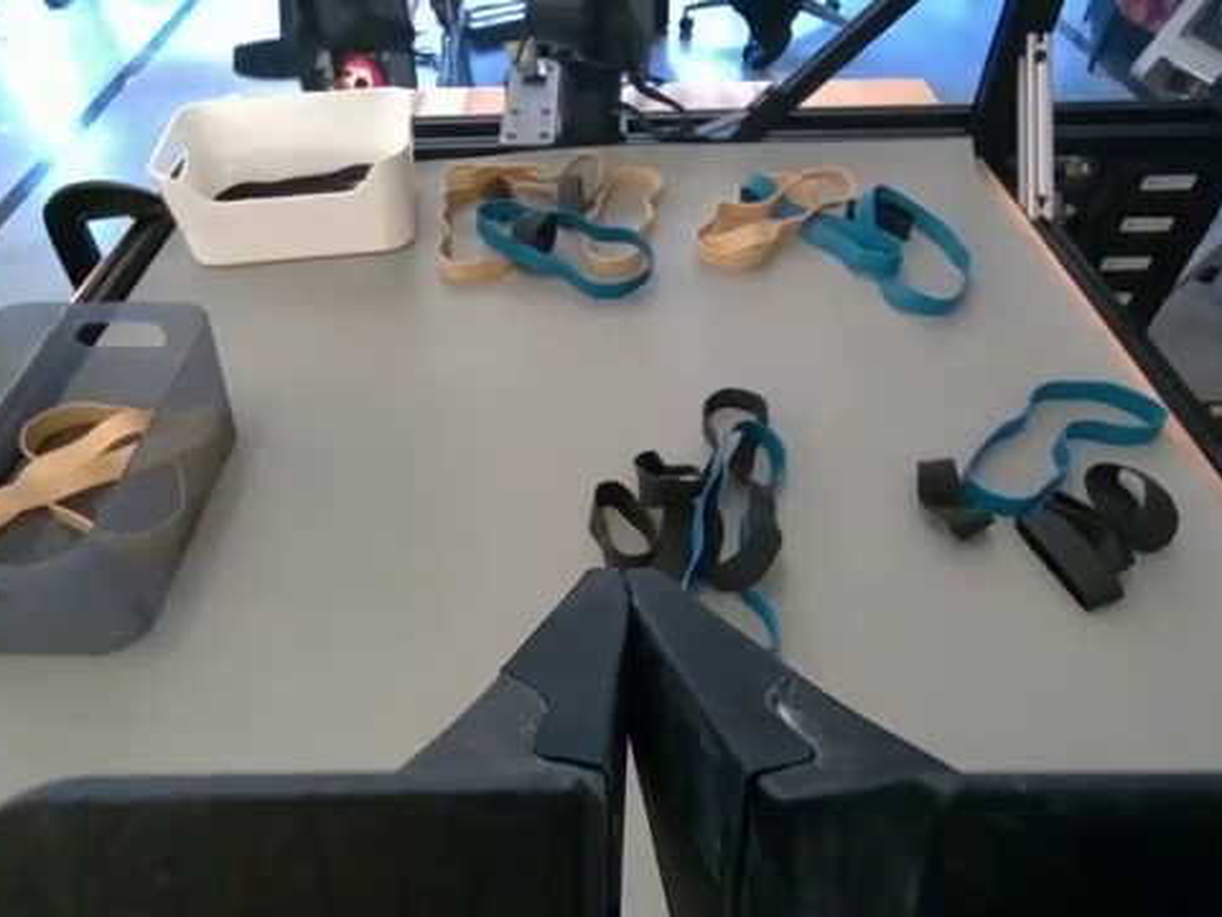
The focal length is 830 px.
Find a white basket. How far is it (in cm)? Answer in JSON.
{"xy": [250, 138], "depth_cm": 72.0}
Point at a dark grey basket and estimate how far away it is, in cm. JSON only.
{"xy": [42, 589], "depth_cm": 36.3}
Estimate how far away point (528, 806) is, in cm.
3.5
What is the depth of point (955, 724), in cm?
36.1
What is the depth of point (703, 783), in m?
0.070
